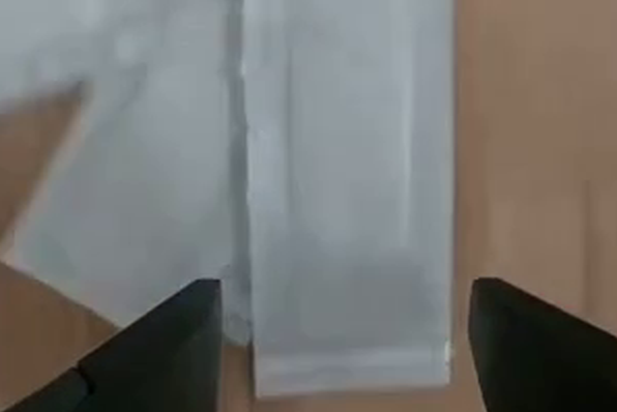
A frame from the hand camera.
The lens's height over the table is 115 mm.
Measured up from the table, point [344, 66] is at 0 mm.
